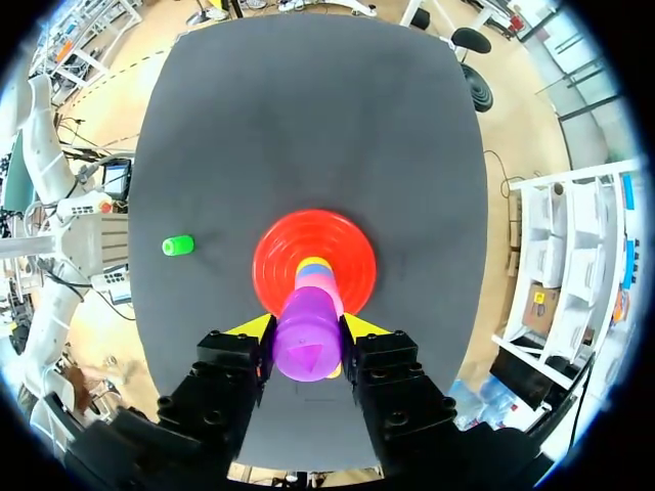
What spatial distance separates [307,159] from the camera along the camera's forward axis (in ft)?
0.98

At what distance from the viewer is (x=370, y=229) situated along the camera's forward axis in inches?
11.91

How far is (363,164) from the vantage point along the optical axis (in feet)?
0.98

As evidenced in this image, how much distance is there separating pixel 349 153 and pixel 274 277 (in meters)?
0.20

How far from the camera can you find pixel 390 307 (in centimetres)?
30.8

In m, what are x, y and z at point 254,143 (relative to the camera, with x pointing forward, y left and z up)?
(0.296, 0.092, 0.145)

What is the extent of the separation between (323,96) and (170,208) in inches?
12.20

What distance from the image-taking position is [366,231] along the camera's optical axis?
303 millimetres

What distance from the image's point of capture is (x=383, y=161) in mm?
297

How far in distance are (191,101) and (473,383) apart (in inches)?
85.49

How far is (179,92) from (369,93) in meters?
0.36

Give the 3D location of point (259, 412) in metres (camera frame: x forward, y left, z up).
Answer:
(0.317, 0.111, -0.346)

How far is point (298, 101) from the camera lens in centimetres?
29.3

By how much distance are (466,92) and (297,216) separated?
1.413 ft

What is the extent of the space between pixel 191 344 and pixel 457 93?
27.47 inches

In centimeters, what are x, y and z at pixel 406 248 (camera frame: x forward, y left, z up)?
(30.4, -13.6, -1.3)

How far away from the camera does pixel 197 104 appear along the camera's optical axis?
29.1 centimetres

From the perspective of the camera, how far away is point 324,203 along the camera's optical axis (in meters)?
0.30
